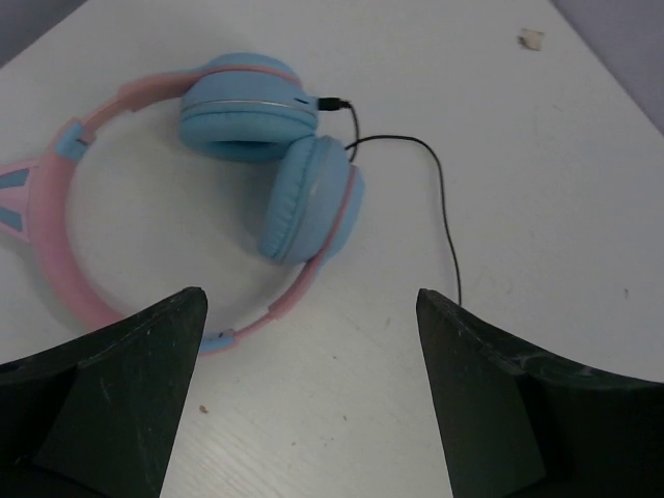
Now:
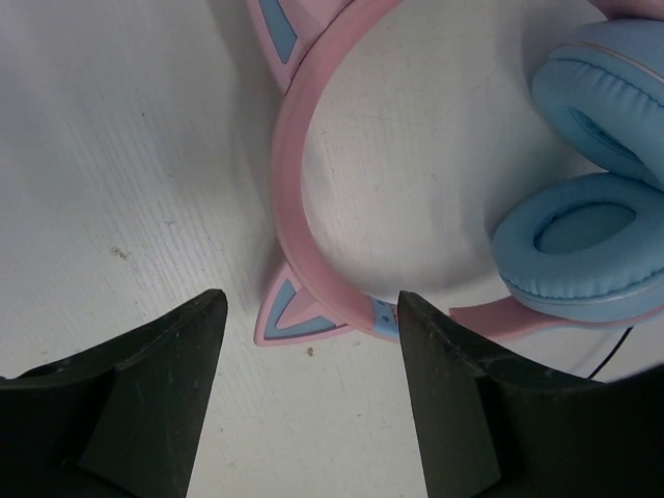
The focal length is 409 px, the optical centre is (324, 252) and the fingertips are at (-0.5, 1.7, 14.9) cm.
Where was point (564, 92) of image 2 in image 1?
[199, 136]
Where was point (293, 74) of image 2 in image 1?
[29, 232]
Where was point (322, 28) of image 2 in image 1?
[27, 200]
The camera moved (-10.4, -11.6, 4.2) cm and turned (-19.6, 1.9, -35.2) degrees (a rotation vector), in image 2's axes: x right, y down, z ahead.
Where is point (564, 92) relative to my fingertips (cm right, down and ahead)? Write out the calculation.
In image 1: (199, 136)
Lens distortion: small
Corrected for the turn = (199, 136) rotated by (19.6, -1.9, 35.2) degrees = (315, -104)
Shift in x = 315 - 564 = -249 px
Pixels from centre = 315 - 324 = -9 px
Depth = (focal length * move right - pixels from centre * move ahead) / shift = (409 * (-10.4) - (-9) * 4.2) / (-249) = (-4253.6 - (-37.8)) / (-249) = -4215.8 / (-249) = 16.9 cm
Right of the camera ≈ 10.1 cm
Down from the camera ≈ -6.7 cm
From the fingertips = (right, down, depth) - fingertips = (10.1, -6.7, 16.9) - (-0.5, 1.7, 14.9) = (10.6, -8.4, 2.0) cm
Between the fingers? no
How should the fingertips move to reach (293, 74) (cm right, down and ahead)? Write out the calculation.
In image 1: (29, 232)
Lens distortion: small
Corrected for the turn = (29, 232) rotated by (19.6, -1.9, 35.2) degrees = (83, -123)
Shift in x = 83 - 293 = -210 px
Pixels from centre = 83 - 324 = -241 px
Depth = (focal length * move right - pixels from centre * move ahead) / shift = (409 * (-10.4) - (-241) * 4.2) / (-210) = (-4253.6 - (-1012.2)) / (-210) = -3241.4 / (-210) = 15.4 cm
Right of the camera = (x - centre x) * depth / focal length = (293 - 324) * 15.4 / 409 = -1.2 cm
Down from the camera = (y - centre y) * depth / focal length = (74 - 252) * 15.4 / 409 = -6.7 cm
From the fingertips = (right, down, depth) - fingertips = (-1.2, -6.7, 15.4) - (-0.5, 1.7, 14.9) = (-0.7, -8.4, 0.5) cm
Between the fingers? no
